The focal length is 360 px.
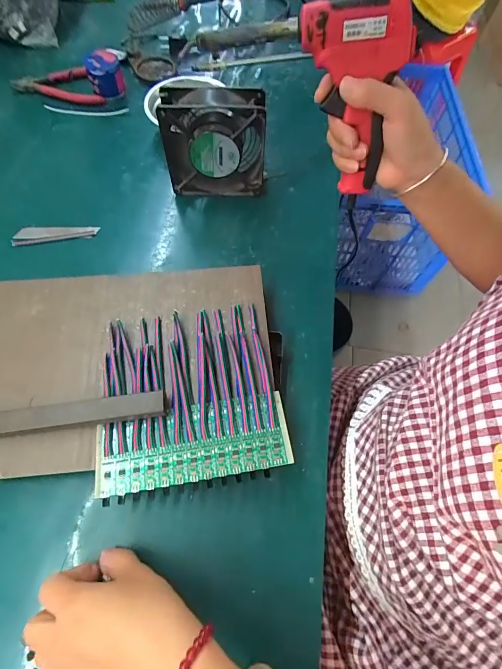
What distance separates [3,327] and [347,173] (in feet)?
1.22

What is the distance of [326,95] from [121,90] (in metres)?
0.42

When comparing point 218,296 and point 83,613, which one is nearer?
point 83,613

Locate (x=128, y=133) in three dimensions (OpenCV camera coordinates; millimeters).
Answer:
(-181, -297, 531)

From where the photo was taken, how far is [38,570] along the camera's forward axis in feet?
0.99

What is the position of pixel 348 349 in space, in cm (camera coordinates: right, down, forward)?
(31.1, 4.7, 114.9)

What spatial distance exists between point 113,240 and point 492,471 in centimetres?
44.3

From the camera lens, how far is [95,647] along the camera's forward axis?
0.719 ft

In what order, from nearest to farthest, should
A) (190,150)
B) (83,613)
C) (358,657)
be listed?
(83,613) < (358,657) < (190,150)

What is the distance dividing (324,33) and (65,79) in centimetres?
49.3

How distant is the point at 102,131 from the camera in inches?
21.39

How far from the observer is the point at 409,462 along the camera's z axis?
0.32 meters

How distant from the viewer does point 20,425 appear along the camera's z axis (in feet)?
0.99

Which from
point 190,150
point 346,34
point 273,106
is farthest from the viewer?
point 273,106

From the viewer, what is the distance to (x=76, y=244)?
44.6 cm

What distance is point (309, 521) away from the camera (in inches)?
12.55

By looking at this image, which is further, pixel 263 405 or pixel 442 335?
pixel 442 335

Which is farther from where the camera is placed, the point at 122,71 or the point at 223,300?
the point at 122,71

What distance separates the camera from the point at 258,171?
0.47 m

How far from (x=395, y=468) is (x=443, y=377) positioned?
9.5 cm

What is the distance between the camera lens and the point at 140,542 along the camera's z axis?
0.30 m

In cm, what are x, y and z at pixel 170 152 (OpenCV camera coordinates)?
(-9.8, -22.3, 44.1)

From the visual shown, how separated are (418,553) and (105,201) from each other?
1.733 ft
